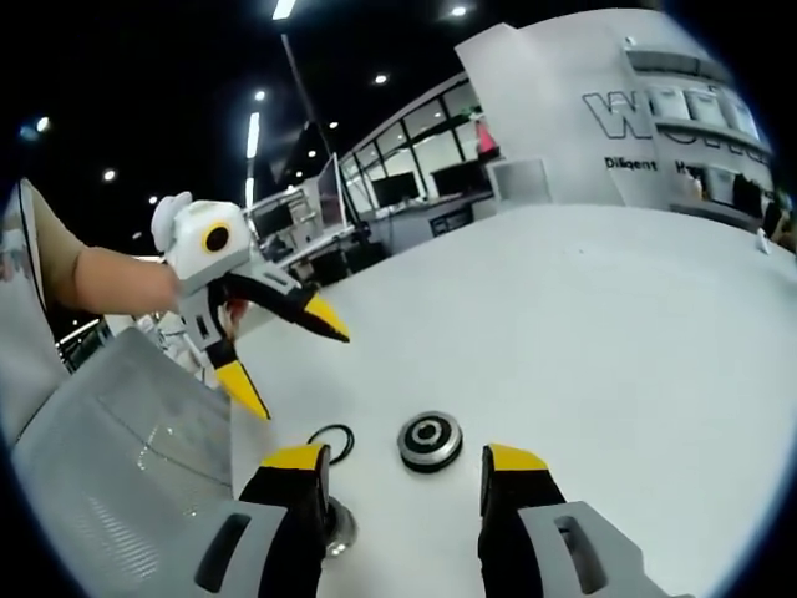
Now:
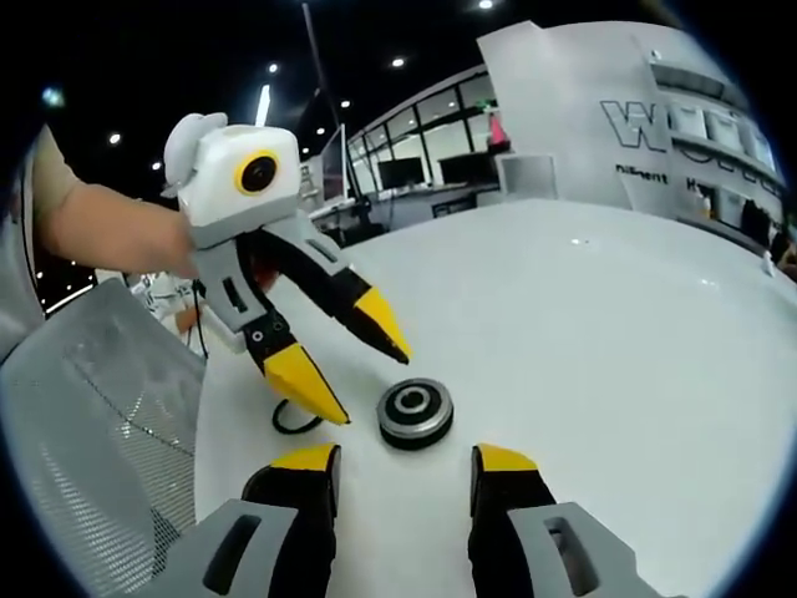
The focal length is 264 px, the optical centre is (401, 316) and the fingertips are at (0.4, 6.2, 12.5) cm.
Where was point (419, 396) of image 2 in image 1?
[432, 428]
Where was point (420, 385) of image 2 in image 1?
[432, 418]
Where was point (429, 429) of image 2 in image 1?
[443, 455]
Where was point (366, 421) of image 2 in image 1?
[388, 450]
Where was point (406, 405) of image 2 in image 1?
[422, 437]
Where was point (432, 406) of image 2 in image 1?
[444, 436]
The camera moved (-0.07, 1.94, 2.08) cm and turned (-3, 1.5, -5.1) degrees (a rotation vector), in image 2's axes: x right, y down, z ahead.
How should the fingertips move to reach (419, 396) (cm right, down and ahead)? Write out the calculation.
Same point in image 1: (432, 428)
Lens distortion: too large to triangulate
Depth by eye ≈ 14.1 cm
Right of the camera = (x - centre x) * depth / focal length = (419 - 401) * 14.1 / 264 = 1.0 cm
Down from the camera = (y - centre y) * depth / focal length = (396 - 316) * 14.1 / 264 = 4.3 cm
From the fingertips = (right, down, depth) - fingertips = (1.0, 4.3, 14.1) - (0.4, 6.2, 12.5) = (0.6, -1.9, 1.6) cm
Between the fingers? no
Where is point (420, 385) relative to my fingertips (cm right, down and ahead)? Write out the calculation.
Same point in image 1: (432, 418)
Lens distortion: too large to triangulate
Depth by eye ≈ 14.8 cm
Right of the camera = (x - centre x) * depth / focal length = (420 - 401) * 14.8 / 264 = 1.1 cm
Down from the camera = (y - centre y) * depth / focal length = (385 - 316) * 14.8 / 264 = 3.9 cm
From the fingertips = (right, down, depth) - fingertips = (1.1, 3.9, 14.8) - (0.4, 6.2, 12.5) = (0.7, -2.3, 2.3) cm
Between the fingers? no
